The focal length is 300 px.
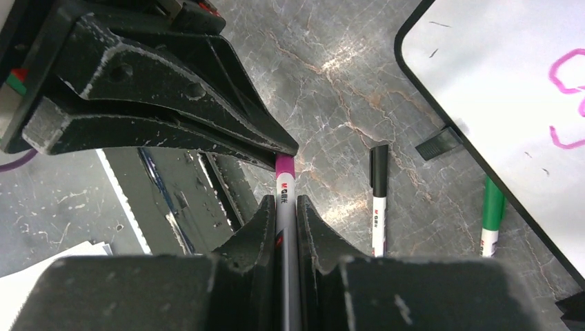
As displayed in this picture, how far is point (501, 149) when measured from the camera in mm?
181

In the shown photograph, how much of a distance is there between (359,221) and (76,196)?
346 mm

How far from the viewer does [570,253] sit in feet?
0.598

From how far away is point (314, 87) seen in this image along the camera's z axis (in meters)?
0.249

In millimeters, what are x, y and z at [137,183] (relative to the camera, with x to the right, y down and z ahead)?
(-170, 19, 328)

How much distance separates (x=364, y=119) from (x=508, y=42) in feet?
0.353

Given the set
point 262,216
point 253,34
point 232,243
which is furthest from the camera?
point 253,34

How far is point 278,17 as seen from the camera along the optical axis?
24.9cm

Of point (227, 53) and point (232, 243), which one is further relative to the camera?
point (227, 53)

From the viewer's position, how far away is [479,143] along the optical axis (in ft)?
0.623

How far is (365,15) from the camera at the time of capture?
0.226 meters

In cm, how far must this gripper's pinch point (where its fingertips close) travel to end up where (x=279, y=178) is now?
1.7

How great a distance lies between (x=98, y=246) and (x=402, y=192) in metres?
0.360

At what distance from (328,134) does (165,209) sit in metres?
0.195

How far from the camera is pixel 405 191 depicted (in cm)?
23.8

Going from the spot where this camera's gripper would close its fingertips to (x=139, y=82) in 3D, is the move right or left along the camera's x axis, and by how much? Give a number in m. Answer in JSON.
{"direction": "left", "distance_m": 0.051}

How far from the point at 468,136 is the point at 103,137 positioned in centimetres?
20.5

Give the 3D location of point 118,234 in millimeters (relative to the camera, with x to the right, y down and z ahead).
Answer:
(-206, 81, 354)

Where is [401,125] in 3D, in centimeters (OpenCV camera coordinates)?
(8.6, -3.2, 23.1)

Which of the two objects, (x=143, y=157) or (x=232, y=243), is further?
(x=143, y=157)

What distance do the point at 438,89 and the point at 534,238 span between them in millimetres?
131

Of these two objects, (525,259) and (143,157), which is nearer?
(525,259)

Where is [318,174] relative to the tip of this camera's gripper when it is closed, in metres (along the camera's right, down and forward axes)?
(0.025, -0.011, 0.111)

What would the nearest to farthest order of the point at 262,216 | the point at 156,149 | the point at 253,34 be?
1. the point at 262,216
2. the point at 253,34
3. the point at 156,149

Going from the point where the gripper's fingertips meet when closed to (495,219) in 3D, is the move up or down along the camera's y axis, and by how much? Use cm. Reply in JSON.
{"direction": "down", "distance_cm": 2.1}

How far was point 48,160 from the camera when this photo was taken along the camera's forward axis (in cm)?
37.4

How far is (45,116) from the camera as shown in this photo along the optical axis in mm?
94
